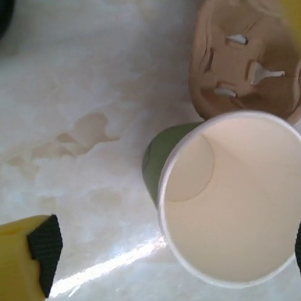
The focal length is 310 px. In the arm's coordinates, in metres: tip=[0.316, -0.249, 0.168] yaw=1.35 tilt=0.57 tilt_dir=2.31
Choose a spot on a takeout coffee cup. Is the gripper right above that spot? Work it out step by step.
Takeout coffee cup: at (236, 197)
Where the gripper would land: (110, 166)
Gap right in the image ≈ 0.082 m
Gap up in the image ≈ -0.018 m
Image right, in the arm's axes = (cos(yaw), sin(yaw)) = (cos(1.35), sin(1.35)) = (0.219, 0.976)
Image up, in the arm's axes = (-sin(yaw), cos(yaw)) = (-0.976, 0.219)
Move = gap right × image right + gap up × image up = 0.082 × (0.219, 0.976) + (-0.018) × (-0.976, 0.219) = (0.036, 0.076) m
Target = tip + move = (0.316, -0.249) + (0.036, 0.076) = (0.352, -0.173) m
Length of the move = √(0.036² + 0.076²) = 0.084 m
Lined up (within 0.02 m)? 0.084 ≥ 0.02, so no
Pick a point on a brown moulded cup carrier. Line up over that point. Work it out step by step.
Brown moulded cup carrier: at (252, 64)
Where the gripper would land: (110, 166)
Gap right in the image ≈ 0.122 m
Gap up in the image ≈ 0.086 m
Image right, in the arm's axes = (cos(yaw), sin(yaw)) = (cos(1.35), sin(1.35)) = (0.219, 0.976)
Image up, in the arm's axes = (-sin(yaw), cos(yaw)) = (-0.976, 0.219)
Move = gap right × image right + gap up × image up = 0.122 × (0.219, 0.976) + 0.086 × (-0.976, 0.219) = (-0.057, 0.138) m
Target = tip + move = (0.316, -0.249) + (-0.057, 0.138) = (0.259, -0.111) m
Length of the move = √((-0.057)² + 0.138²) = 0.149 m
Lined up before moving (within 0.02 m)? 0.149 ≥ 0.02, so no
